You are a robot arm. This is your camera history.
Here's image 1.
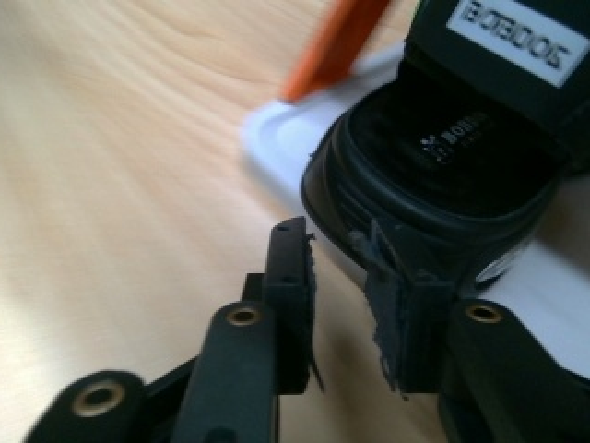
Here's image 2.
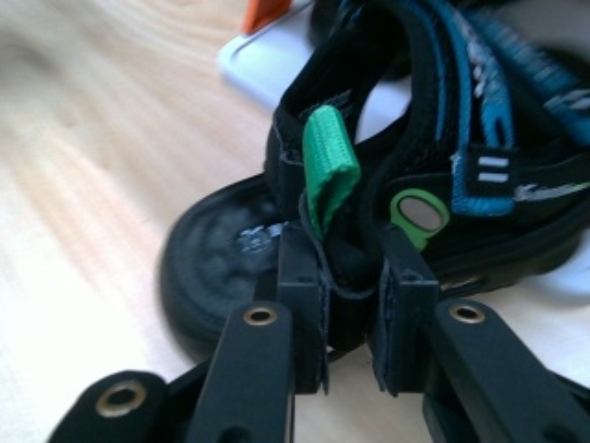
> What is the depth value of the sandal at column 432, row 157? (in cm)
approx. 9.0cm
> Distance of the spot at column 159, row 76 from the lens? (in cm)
approx. 26.4cm
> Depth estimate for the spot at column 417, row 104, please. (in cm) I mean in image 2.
approx. 8.9cm
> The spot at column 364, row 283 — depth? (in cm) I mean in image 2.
approx. 8.4cm
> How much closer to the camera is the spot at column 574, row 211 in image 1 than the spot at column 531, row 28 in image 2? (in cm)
8.3cm
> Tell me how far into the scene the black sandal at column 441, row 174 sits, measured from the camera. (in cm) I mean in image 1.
approx. 9.7cm
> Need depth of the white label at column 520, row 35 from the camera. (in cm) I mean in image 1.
approx. 10.6cm
